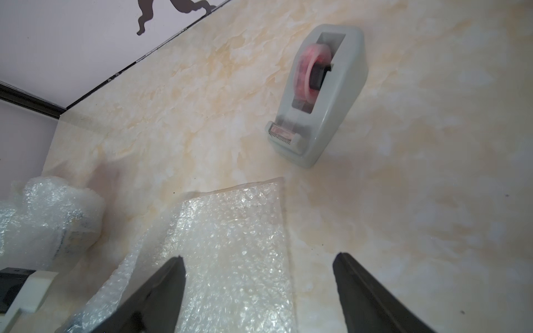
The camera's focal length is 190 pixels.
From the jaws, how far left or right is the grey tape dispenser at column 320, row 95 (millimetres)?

52 to the right

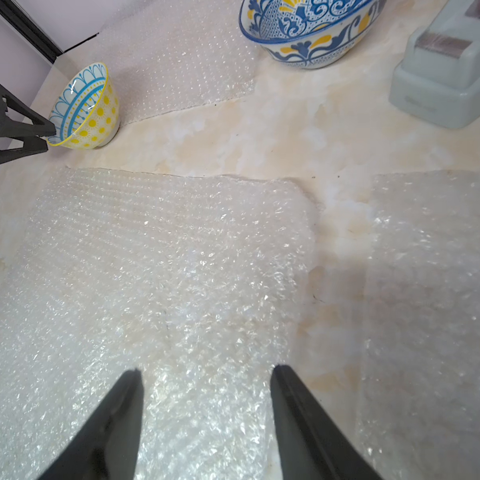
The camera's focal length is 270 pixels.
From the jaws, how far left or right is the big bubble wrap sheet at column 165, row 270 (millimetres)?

41 to the left

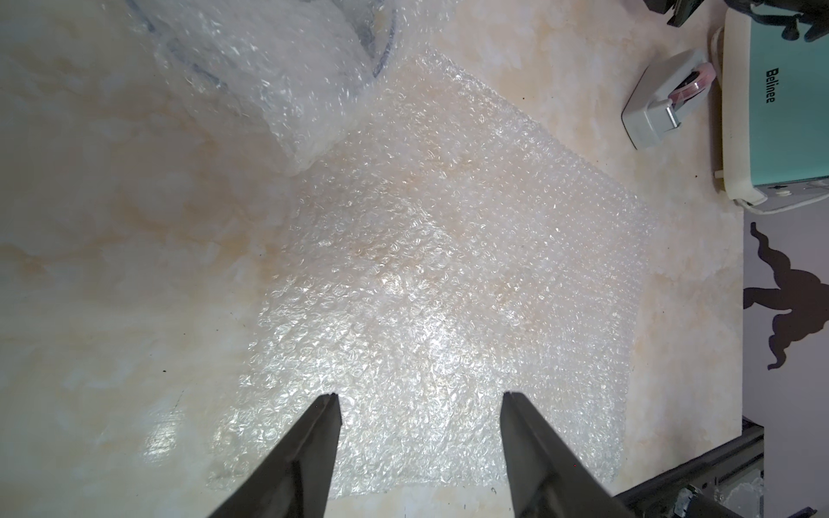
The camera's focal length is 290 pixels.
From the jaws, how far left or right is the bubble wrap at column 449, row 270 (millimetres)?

26 to the right

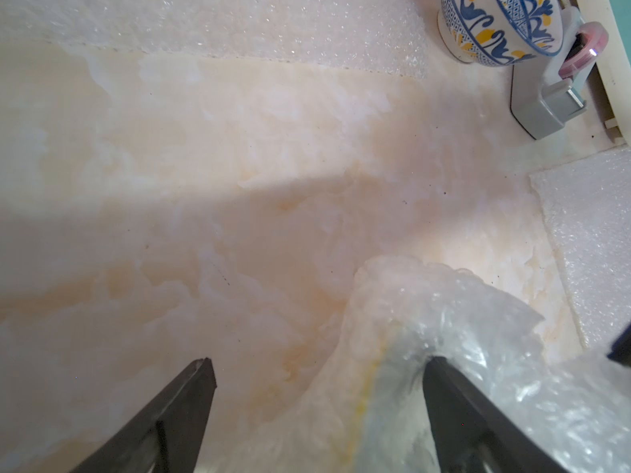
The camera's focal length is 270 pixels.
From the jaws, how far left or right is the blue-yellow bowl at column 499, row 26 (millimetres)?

128 to the right

